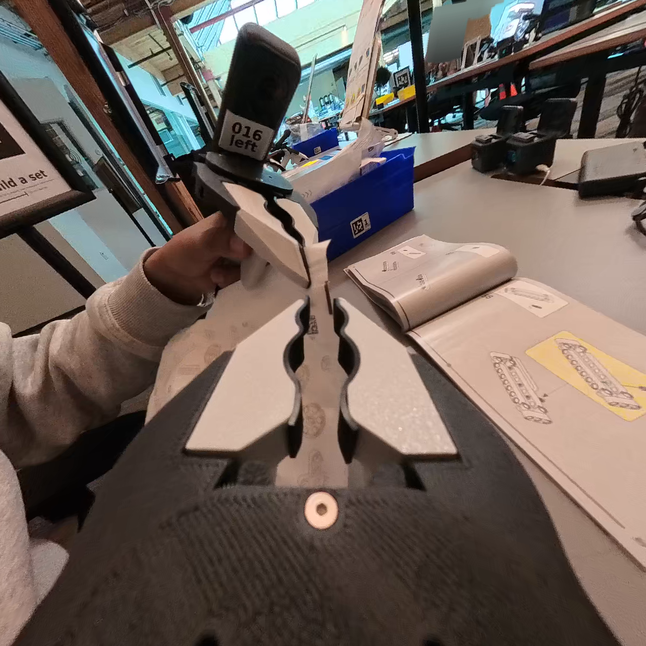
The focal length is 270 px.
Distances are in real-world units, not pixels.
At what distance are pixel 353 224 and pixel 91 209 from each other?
4730 mm

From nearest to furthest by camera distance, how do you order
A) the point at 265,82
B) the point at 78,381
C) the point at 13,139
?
the point at 265,82
the point at 78,381
the point at 13,139

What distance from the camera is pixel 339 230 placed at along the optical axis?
17.71 inches

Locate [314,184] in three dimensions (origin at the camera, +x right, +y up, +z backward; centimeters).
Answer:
(-1.2, 20.1, -39.4)

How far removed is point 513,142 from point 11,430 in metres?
0.80

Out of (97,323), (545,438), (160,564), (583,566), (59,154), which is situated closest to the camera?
(160,564)

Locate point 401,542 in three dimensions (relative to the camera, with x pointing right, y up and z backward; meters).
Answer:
(0.013, -0.037, -0.046)

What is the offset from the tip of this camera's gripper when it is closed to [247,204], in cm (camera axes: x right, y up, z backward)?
(-4.9, 6.2, -2.3)

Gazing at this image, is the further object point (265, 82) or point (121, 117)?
point (121, 117)

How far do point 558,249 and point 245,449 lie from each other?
37.7 cm

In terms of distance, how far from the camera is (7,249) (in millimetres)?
3042

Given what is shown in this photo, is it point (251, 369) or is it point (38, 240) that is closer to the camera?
point (251, 369)

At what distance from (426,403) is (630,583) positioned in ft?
0.47

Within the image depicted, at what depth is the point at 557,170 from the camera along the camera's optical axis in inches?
17.24

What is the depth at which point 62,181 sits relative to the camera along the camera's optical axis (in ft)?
1.55

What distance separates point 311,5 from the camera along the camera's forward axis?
4812 millimetres

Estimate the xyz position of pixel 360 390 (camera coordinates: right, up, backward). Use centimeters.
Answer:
(1.1, -2.0, -8.0)

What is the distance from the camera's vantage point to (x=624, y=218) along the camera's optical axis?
0.30 m

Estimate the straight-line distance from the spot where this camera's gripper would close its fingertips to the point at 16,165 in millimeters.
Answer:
592

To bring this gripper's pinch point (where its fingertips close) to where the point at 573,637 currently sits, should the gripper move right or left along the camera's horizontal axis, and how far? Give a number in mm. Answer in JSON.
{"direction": "right", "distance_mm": 35}

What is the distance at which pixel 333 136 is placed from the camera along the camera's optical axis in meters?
1.65

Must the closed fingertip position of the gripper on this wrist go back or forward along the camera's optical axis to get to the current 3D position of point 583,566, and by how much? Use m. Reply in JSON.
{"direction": "back", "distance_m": 0.029}

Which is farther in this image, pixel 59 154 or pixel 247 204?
pixel 59 154

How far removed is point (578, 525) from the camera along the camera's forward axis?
0.13 metres

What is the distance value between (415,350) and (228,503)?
0.759 ft

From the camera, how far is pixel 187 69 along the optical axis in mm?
4545

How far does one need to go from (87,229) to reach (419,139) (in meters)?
4.35
